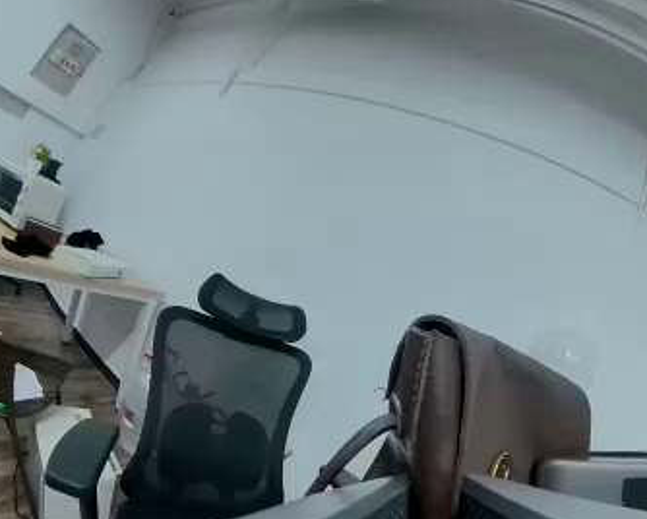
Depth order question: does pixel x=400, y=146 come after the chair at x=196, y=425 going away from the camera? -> yep
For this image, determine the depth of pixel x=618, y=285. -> Maybe 81.6 cm.
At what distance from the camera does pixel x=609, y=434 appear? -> Depth: 64.4 cm.
